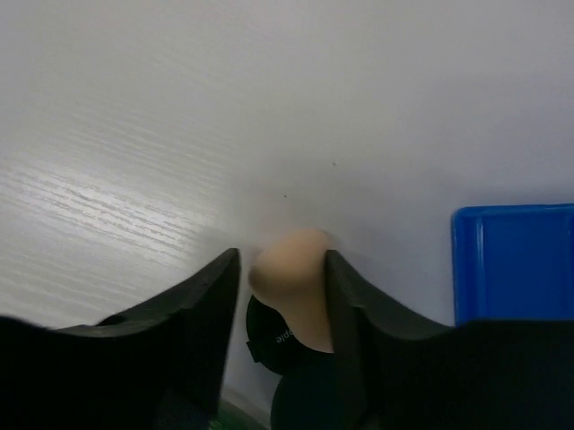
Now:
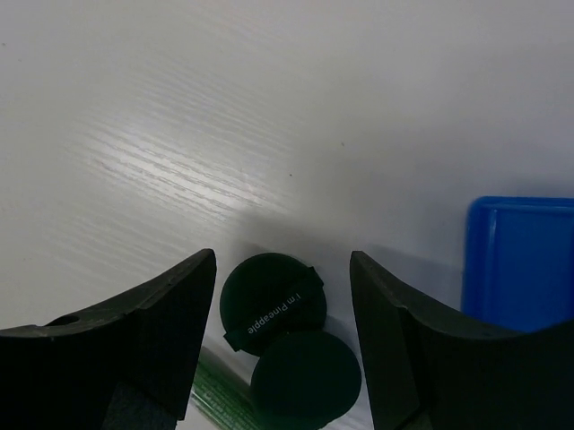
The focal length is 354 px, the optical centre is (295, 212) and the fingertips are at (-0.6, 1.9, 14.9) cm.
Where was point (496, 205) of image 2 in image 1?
[481, 213]
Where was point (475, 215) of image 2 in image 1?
[459, 223]
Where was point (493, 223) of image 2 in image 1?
[480, 229]
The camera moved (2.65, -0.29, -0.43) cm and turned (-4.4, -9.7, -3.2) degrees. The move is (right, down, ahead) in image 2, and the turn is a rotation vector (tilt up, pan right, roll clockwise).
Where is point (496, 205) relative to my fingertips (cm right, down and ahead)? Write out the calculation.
In image 1: (481, 213)
Lens distortion: small
Without the rotation = (481, 213) rotated by (4.4, 9.7, 3.2) degrees = (567, 198)
Parallax in x = 567 - 496 = 71 px
Pixels from centre = 567 - 295 = 272 px
Depth = (focal length * move right - pixels from centre * move ahead) / parallax = (354 * 2.65 - 272 * (-0.43)) / 71 = (938.1 - (-116.96)) / 71 = 1055.06 / 71 = 14.9 cm
Right of the camera = (x - centre x) * depth / focal length = (496 - 295) * 14.9 / 354 = 8.5 cm
Down from the camera = (y - centre y) * depth / focal length = (205 - 212) * 14.9 / 354 = -0.3 cm
From the fingertips = (right, down, depth) - fingertips = (8.5, -0.3, 14.9) - (-0.6, 1.9, 14.9) = (9.1, -2.2, 0.0) cm
Would closing now pinch that exact spot? no
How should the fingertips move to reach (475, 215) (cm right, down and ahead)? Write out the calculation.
In image 1: (459, 223)
Lens distortion: small
Without the rotation = (459, 223) rotated by (4.4, 9.7, 3.2) degrees = (538, 207)
Parallax in x = 538 - 475 = 63 px
Pixels from centre = 538 - 295 = 243 px
Depth = (focal length * move right - pixels from centre * move ahead) / parallax = (354 * 2.65 - 243 * (-0.43)) / 63 = (938.1 - (-104.49)) / 63 = 1042.59 / 63 = 16.5 cm
Right of the camera = (x - centre x) * depth / focal length = (475 - 295) * 16.5 / 354 = 8.4 cm
Down from the camera = (y - centre y) * depth / focal length = (215 - 212) * 16.5 / 354 = 0.1 cm
From the fingertips = (right, down, depth) - fingertips = (8.4, 0.1, 16.5) - (-0.6, 1.9, 14.9) = (9.0, -1.8, 1.6) cm
Would closing now pinch that exact spot? no
